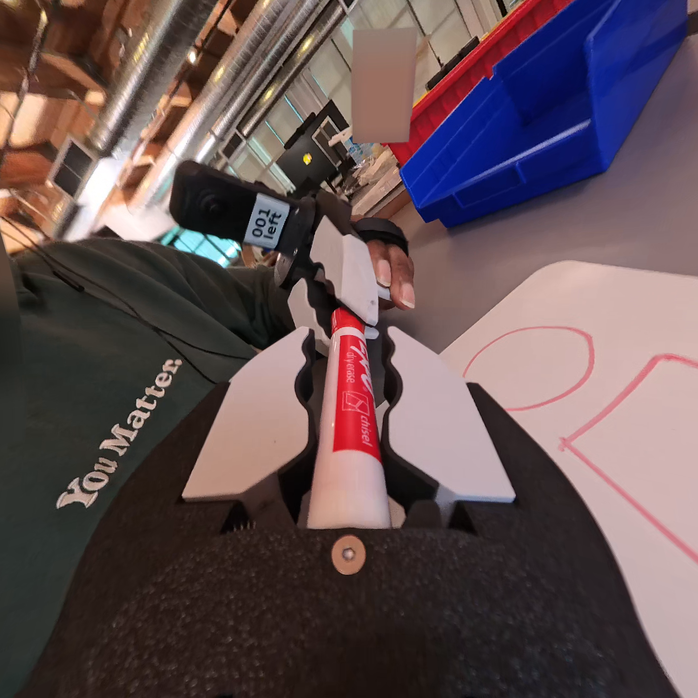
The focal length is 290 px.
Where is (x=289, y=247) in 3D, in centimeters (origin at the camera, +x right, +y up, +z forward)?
(-4.7, 8.0, 23.0)

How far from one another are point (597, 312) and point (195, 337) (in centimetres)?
33.0

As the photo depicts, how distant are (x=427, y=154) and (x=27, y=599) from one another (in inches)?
21.69

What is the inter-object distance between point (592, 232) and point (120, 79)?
14.175 feet

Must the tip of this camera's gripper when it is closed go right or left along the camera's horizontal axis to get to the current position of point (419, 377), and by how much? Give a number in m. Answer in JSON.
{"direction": "right", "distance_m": 0.023}

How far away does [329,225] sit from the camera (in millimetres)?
184

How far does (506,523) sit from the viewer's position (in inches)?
2.26

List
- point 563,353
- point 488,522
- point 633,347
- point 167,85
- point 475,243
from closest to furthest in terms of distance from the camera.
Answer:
point 488,522, point 633,347, point 563,353, point 475,243, point 167,85

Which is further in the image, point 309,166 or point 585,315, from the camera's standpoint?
point 309,166

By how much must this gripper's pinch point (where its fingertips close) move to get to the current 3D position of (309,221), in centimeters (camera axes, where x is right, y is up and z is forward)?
(-2.7, 8.0, 5.9)

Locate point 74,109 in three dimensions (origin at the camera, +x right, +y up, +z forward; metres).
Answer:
(-3.098, 2.704, 3.308)

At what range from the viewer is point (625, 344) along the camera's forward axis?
0.155 m

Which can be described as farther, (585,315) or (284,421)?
(585,315)

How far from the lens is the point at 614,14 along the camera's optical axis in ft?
0.740

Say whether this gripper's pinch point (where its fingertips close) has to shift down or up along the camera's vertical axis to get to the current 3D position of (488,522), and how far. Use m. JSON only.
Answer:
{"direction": "down", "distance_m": 0.042}

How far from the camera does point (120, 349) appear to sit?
0.800 ft

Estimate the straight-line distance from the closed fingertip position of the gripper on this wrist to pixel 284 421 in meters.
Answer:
0.072

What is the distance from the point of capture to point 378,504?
6.1 centimetres

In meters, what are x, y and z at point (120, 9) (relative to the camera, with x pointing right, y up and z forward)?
(-2.256, 3.360, 2.896)

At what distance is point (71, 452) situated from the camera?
18.6cm

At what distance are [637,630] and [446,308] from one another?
26.2 centimetres

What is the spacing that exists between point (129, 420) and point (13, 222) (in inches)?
207.99

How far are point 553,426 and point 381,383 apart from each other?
0.475 ft

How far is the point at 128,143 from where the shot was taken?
3324 millimetres

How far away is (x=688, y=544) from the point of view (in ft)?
0.325

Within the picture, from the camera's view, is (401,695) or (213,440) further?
(213,440)

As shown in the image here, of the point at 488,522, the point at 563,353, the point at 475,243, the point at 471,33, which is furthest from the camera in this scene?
the point at 471,33
